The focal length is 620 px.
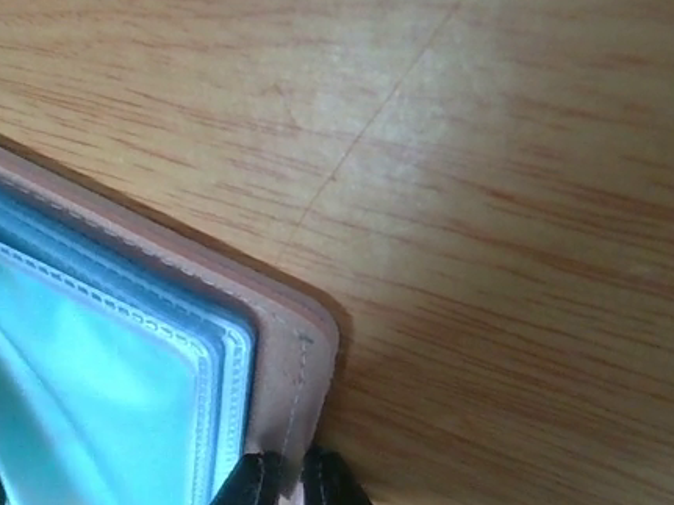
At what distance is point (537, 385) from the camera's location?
64 mm

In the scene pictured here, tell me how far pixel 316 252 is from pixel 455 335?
17 mm

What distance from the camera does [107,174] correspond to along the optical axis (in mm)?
76

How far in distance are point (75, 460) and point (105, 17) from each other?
0.087 meters

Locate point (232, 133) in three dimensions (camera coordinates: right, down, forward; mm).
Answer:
(-11, -12, 62)

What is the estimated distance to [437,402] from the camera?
0.074m

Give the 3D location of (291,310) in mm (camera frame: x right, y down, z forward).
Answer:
(-5, 7, 73)

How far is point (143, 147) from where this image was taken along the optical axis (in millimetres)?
70

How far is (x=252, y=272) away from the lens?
0.074 meters

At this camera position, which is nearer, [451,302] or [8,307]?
[451,302]

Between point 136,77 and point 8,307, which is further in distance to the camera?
point 8,307

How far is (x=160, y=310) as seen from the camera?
7.7cm

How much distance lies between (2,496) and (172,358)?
60mm

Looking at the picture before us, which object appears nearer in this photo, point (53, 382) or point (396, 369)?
point (396, 369)

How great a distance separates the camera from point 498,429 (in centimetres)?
7.1

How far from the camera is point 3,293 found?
0.293ft

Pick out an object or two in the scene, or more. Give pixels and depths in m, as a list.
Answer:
- sleeves [74, 366]: 0.092 m
